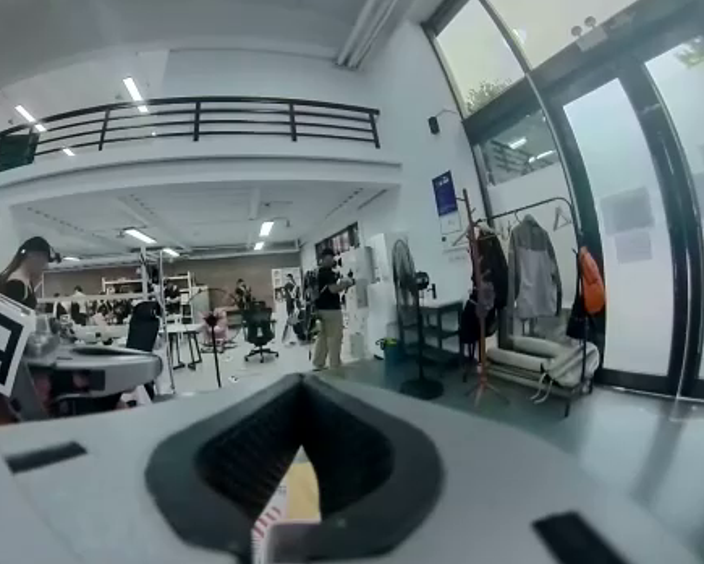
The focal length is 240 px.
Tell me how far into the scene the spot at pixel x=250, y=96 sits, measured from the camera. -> Its depth is about 99.4 in.
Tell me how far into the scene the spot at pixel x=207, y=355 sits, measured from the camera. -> Its depth is about 160.8 in.
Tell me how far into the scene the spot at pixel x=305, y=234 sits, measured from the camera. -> Its depth is about 202.1 in.
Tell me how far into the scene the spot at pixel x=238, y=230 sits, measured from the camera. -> Its depth is about 170.2 in.
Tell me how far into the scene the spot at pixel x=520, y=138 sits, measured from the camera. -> Its depth is about 76.8 in.
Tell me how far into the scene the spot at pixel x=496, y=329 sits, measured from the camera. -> Its depth is about 89.1 in.
